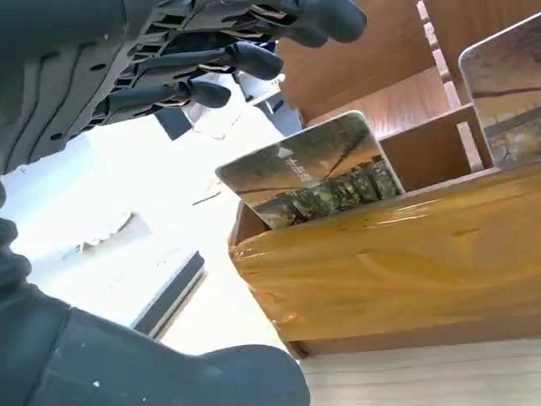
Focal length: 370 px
Can you tell how far the spot at column 450, row 163 is from the camera? ~13.8 cm.
In this picture, how far from the camera is the spot at column 332, row 51? ~23.5 cm.
Estimate the distance from the camera to the spot at column 425, row 66. ~23.3 cm.
